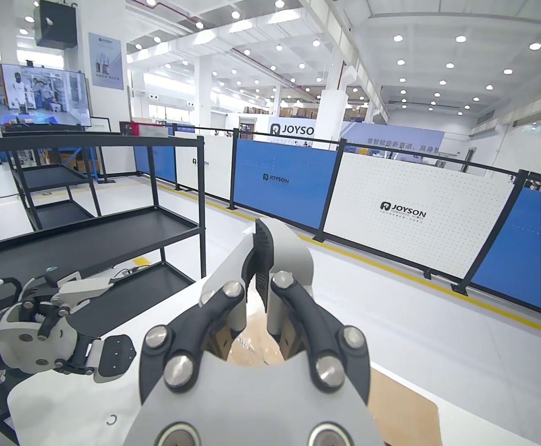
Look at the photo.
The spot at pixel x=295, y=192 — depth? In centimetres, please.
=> 246.0 centimetres
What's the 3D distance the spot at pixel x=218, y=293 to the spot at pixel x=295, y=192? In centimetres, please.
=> 244.3 centimetres
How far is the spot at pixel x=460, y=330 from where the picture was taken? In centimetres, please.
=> 142.1 centimetres
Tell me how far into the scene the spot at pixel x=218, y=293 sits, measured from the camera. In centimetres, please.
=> 8.3 centimetres
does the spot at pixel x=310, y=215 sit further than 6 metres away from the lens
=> no
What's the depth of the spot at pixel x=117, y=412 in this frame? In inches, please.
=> 14.0 inches
